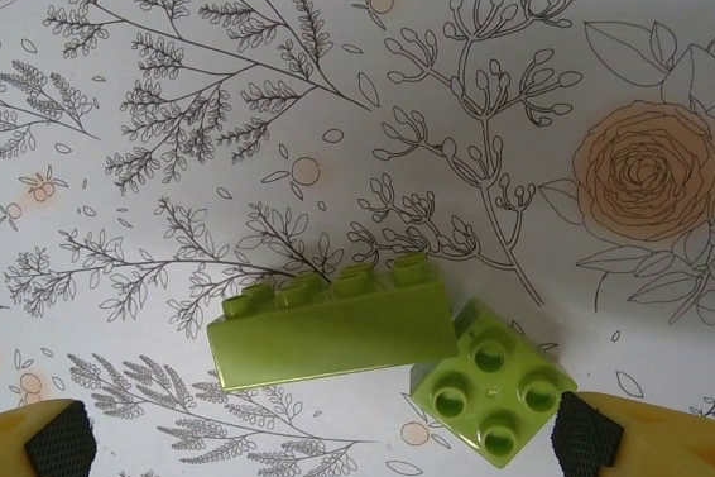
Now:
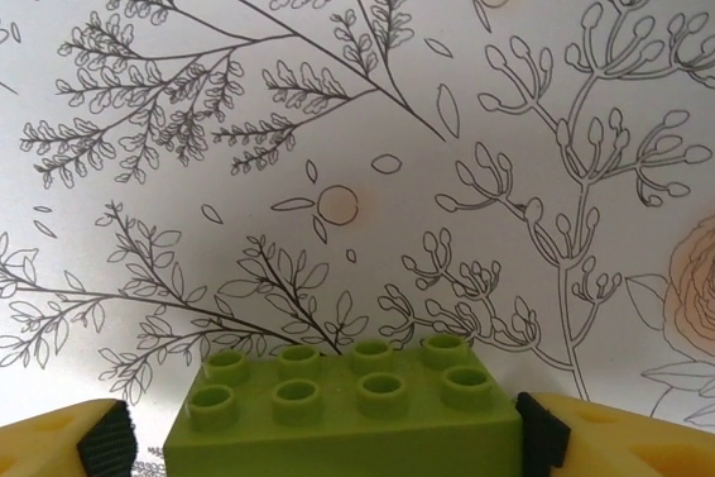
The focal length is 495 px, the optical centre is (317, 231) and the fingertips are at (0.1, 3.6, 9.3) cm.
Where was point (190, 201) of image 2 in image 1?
[209, 187]
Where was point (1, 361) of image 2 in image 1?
[109, 317]
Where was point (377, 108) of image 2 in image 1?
[318, 99]
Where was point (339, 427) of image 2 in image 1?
[321, 302]
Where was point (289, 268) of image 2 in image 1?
[281, 222]
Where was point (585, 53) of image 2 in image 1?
[458, 26]
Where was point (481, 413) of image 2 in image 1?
[419, 284]
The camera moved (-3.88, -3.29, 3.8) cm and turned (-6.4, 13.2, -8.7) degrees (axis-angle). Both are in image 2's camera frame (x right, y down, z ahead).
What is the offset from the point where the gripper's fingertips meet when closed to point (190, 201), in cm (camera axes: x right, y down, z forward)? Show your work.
Same point in image 1: (209, 187)
Lens distortion: small
Without the rotation = (209, 187) rotated by (6.4, -13.2, 8.7) degrees = (91, 98)
Parallax in y = 98 - 201 = -103 px
Pixels from centre = 98 - 231 = -133 px
Depth = (focal length * move down - pixels from centre * move ahead) / parallax = (495 * (-3.29) - (-133) * 3.8) / (-103) = (-1628.55 - (-505.4)) / (-103) = -1123.15 / (-103) = 10.9 cm
Right of the camera = (x - centre x) * depth / focal length = (190 - 317) * 10.9 / 495 = -2.8 cm
Down from the camera = (y - centre y) * depth / focal length = (201 - 231) * 10.9 / 495 = -0.7 cm
Offset = (right, down, depth) - fingertips = (-2.8, -0.7, 10.9) - (0.1, 3.6, 9.3) = (-2.9, -4.3, 1.6) cm
Between the fingers? no
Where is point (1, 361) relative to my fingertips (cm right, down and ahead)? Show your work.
Same point in image 1: (109, 317)
Lens distortion: small
Without the rotation = (109, 317) rotated by (6.4, -13.2, 8.7) degrees = (-47, 223)
Parallax in y = 223 - 361 = -138 px
Pixels from centre = 223 - 231 = -8 px
Depth = (focal length * move down - pixels from centre * move ahead) / parallax = (495 * (-3.29) - (-8) * 3.8) / (-138) = (-1628.55 - (-30.4)) / (-138) = -1598.15 / (-138) = 11.6 cm
Right of the camera = (x - centre x) * depth / focal length = (1 - 317) * 11.6 / 495 = -7.4 cm
Down from the camera = (y - centre y) * depth / focal length = (361 - 231) * 11.6 / 495 = 3.0 cm
Offset = (right, down, depth) - fingertips = (-7.4, 3.0, 11.6) - (0.1, 3.6, 9.3) = (-7.5, -0.6, 2.3) cm
Between the fingers? no
